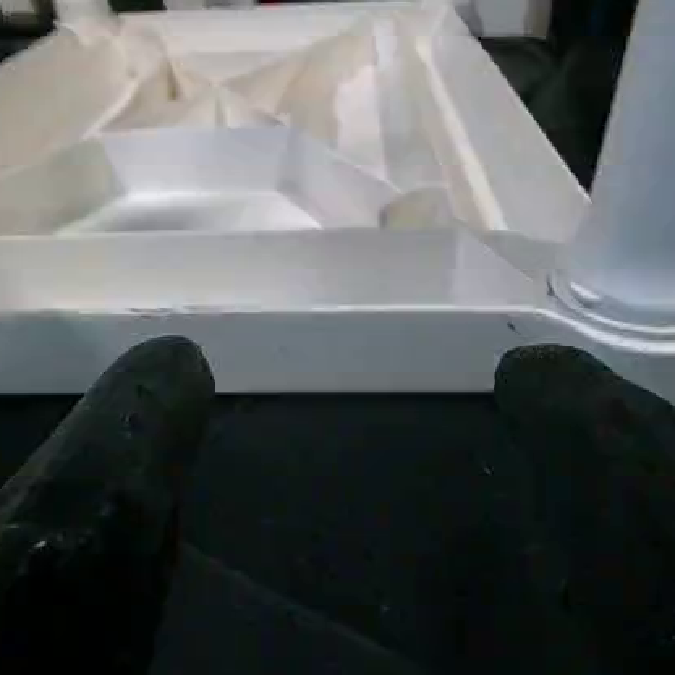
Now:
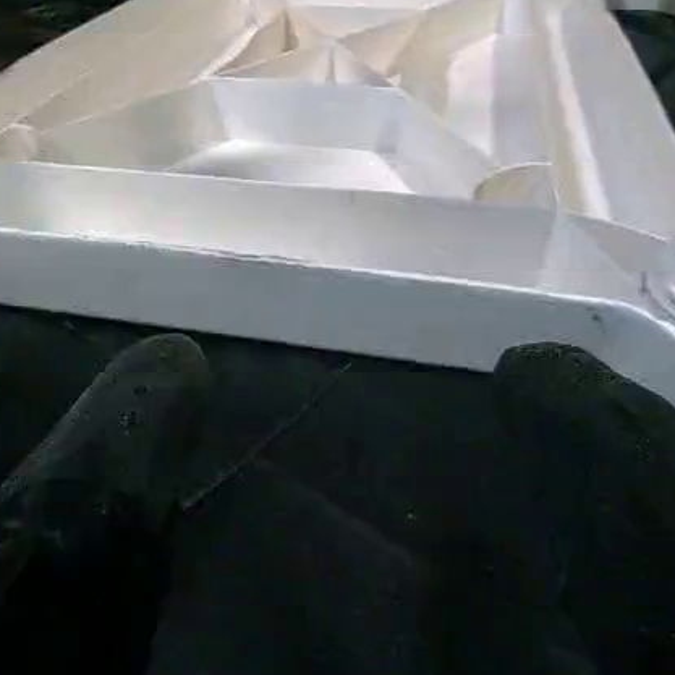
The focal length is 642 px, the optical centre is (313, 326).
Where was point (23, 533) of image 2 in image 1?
on the gripper
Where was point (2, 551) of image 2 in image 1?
on the gripper
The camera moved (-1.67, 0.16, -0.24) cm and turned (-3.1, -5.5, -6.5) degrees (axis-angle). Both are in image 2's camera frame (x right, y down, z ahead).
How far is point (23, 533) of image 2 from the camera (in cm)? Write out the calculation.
Match in image 1: it moves with the camera, so can't triangulate
Depth by eye: about 6.6 cm
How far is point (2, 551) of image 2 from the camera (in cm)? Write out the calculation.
Match in image 1: it moves with the camera, so can't triangulate
Depth by eye: about 6.4 cm
